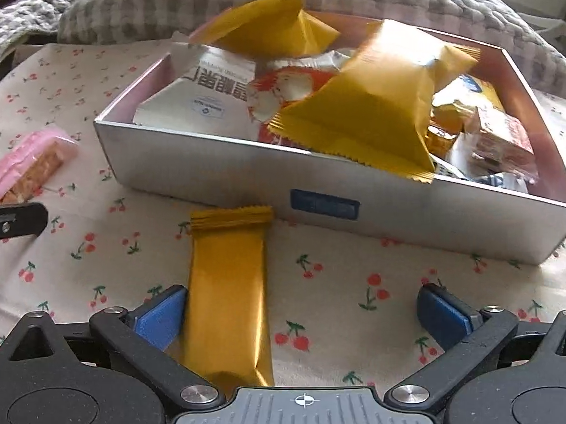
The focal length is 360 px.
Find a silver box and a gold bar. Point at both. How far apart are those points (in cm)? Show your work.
Silver box: pixel (344, 202), depth ≈ 16.1 cm
Gold bar: pixel (228, 294), depth ≈ 13.6 cm
Gap across the image ≈ 6.0 cm
Depth gap = 16.1 − 13.6 = 2.5 cm
Distance = √(gap across the image² + depth gap²) = √(6.0² + 2.5²) = 6.5 cm
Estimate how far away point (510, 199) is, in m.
0.138
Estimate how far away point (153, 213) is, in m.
0.185
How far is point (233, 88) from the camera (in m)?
0.194
